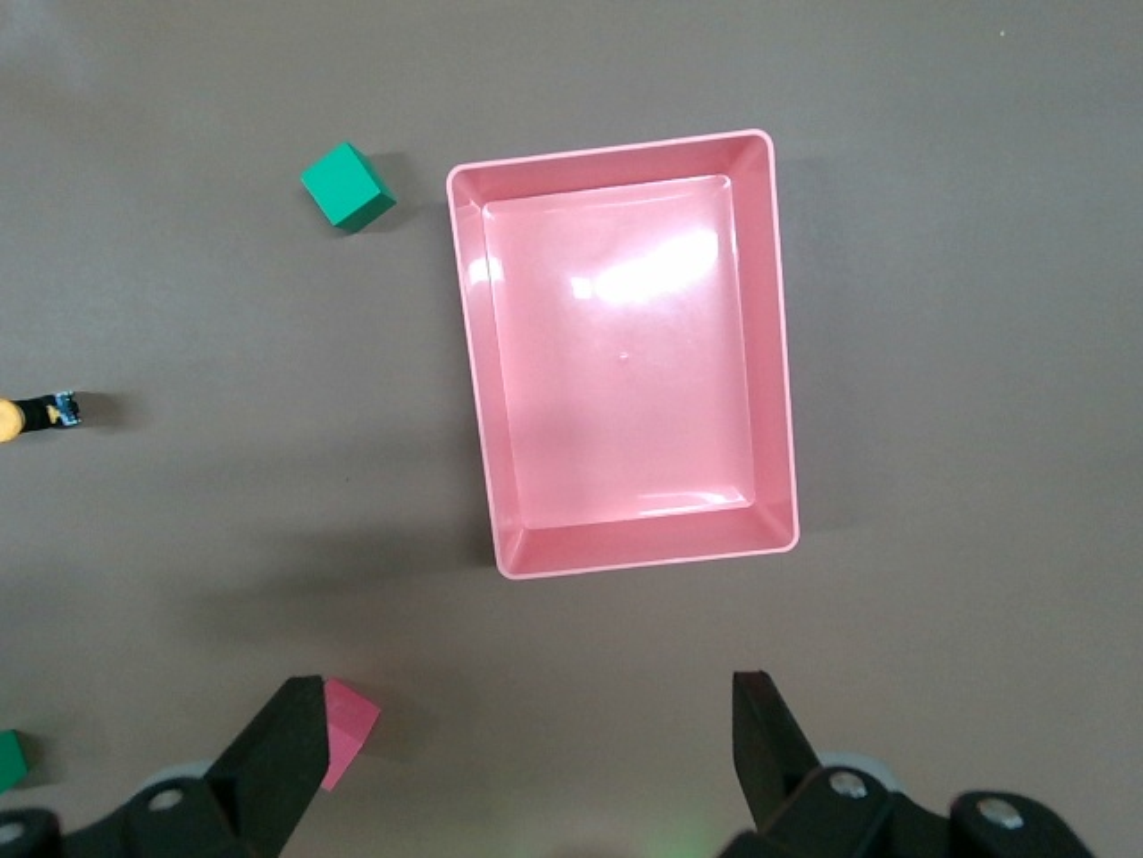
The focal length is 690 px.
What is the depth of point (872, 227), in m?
0.598
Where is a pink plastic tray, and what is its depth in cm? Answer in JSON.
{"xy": [620, 269], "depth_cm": 60.8}
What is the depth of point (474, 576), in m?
0.657
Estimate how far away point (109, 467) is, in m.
0.648
